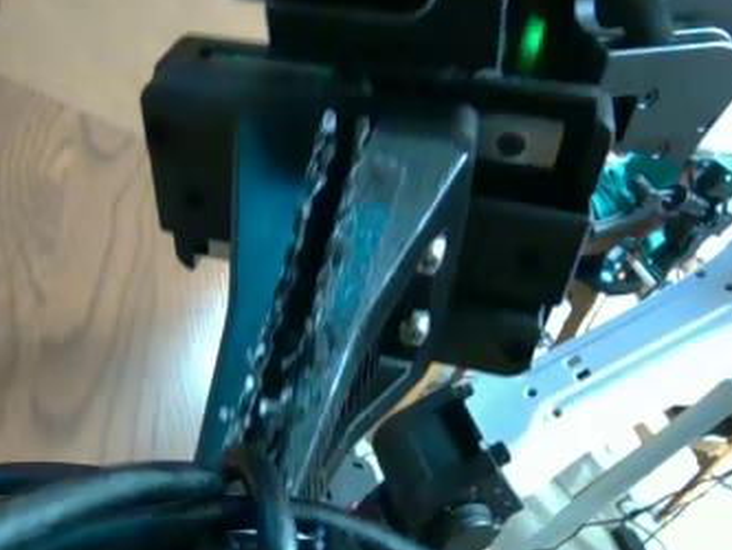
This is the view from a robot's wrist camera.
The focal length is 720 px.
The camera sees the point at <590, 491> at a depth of 178 cm.
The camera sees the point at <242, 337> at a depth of 12 cm.
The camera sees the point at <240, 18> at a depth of 81 cm.
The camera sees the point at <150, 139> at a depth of 15 cm.
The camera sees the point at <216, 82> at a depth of 15 cm.
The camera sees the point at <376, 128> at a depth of 14 cm.
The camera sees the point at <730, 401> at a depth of 154 cm.
